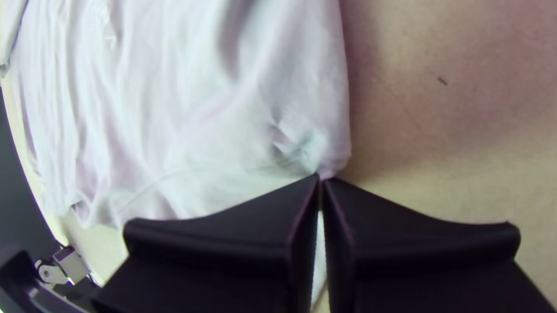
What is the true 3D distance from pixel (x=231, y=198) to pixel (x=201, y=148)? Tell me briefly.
Between pixel (x=231, y=198) and pixel (x=201, y=148), the distance is 2.9 cm.
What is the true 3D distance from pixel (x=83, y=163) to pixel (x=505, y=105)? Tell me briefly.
Between pixel (x=83, y=163) and pixel (x=505, y=105), the distance is 30.4 cm.
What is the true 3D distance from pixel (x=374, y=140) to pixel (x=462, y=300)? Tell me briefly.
Between pixel (x=374, y=140) and pixel (x=462, y=300), the distance is 7.4 cm.
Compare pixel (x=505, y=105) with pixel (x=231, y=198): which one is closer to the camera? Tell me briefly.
Of pixel (x=505, y=105) and pixel (x=231, y=198), the lower depth value goes to pixel (x=505, y=105).
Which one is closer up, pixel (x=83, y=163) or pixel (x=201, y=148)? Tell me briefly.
Between pixel (x=201, y=148) and pixel (x=83, y=163), the nearer to the camera turns out to be pixel (x=201, y=148).
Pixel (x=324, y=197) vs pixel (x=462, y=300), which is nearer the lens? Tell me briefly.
Comparing how far pixel (x=324, y=197) and pixel (x=462, y=300) are from the camera, the nearer is pixel (x=462, y=300).
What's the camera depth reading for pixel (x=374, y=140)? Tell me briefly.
Relative to the camera, pixel (x=374, y=140) sits at a depth of 9.9 cm.
